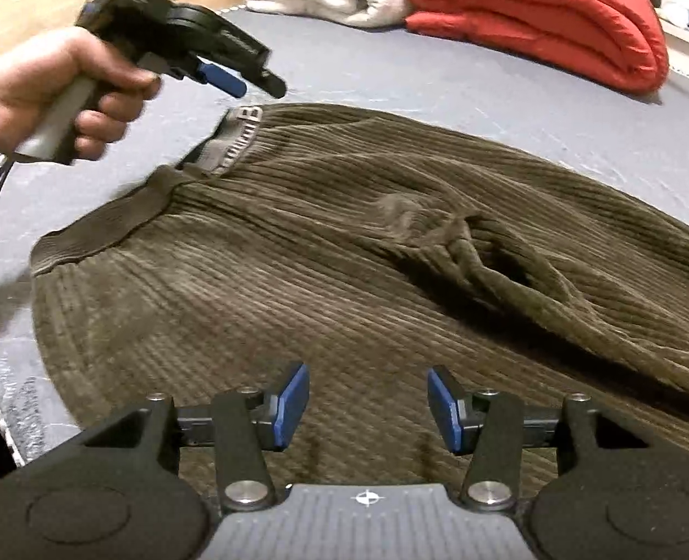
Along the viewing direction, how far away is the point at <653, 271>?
10 inches

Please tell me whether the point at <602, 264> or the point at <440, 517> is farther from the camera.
the point at <602, 264>

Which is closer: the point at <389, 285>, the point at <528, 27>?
the point at <389, 285>

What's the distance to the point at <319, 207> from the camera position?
13 inches

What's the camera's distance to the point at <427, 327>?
10 inches

